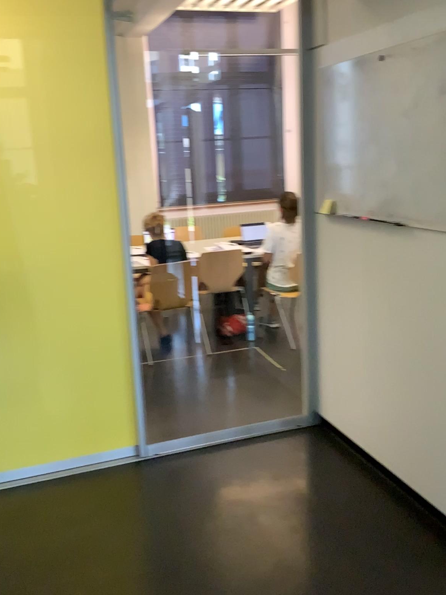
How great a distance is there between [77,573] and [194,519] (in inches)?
22.3

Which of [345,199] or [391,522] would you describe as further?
[345,199]

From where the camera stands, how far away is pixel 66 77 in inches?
114

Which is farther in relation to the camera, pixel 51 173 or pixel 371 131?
pixel 51 173

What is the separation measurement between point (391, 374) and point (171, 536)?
48.4 inches

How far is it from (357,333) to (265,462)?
84cm

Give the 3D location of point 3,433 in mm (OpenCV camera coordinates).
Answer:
(-1149, 711, 3183)

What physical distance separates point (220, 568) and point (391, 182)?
1.75m

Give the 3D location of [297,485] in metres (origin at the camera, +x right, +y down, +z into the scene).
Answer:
(0.37, 0.92, 3.04)

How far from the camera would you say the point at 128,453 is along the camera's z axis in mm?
3354

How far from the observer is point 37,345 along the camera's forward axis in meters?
3.14

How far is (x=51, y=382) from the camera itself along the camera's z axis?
3.21 metres

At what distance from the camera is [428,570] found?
2.42 m

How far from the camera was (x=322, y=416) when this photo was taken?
362cm

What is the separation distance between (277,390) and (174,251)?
4.53 feet

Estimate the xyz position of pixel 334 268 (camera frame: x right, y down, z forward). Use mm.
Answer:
(599, -159, 3270)

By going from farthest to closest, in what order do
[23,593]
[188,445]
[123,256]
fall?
[188,445]
[123,256]
[23,593]

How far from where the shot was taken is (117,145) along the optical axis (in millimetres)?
3019

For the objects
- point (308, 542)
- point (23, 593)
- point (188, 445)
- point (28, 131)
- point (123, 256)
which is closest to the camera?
point (23, 593)

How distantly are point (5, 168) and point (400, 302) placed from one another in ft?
6.43

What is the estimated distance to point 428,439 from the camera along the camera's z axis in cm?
264

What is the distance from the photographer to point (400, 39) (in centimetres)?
245

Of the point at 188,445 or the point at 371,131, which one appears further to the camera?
the point at 188,445
